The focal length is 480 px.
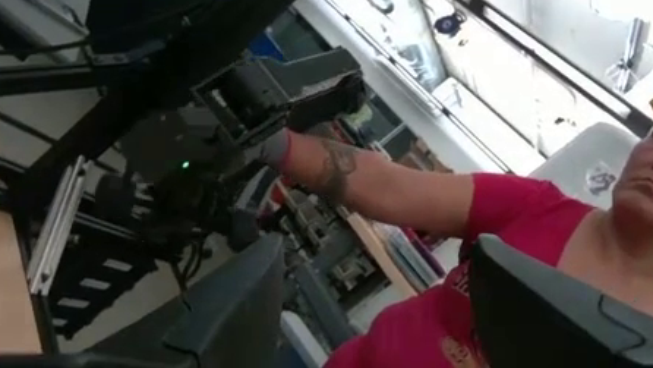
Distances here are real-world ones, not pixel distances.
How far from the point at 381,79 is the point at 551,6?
2.023 m

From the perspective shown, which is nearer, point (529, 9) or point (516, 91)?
point (529, 9)

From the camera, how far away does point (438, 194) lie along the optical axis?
0.633 meters

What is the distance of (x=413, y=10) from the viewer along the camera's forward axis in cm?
492.6

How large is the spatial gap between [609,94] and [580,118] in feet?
6.003

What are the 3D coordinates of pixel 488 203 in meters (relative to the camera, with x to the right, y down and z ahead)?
(0.219, 0.025, 0.638)

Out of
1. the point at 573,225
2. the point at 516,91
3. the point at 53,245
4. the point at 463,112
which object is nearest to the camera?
the point at 53,245

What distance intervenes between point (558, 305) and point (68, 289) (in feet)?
2.335

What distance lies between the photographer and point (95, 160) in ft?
1.821

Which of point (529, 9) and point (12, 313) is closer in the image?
point (12, 313)

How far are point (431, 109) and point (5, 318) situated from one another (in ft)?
15.962

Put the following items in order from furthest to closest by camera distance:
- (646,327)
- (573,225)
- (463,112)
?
(463,112), (573,225), (646,327)

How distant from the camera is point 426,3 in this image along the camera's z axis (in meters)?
4.854

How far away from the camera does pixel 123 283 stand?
0.715 m

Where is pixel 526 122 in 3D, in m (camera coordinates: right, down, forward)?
(1.978, -0.611, 4.636)

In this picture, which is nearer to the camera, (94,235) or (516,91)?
(94,235)

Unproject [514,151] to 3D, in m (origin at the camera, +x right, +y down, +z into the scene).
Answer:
(1.922, -0.332, 4.799)

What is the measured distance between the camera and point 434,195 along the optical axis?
63.1cm

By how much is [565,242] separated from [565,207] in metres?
0.058

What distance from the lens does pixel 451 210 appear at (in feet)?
2.087

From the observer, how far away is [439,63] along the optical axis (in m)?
4.987

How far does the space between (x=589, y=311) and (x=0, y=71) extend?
50.8cm

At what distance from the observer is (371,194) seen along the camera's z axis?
60.4 centimetres
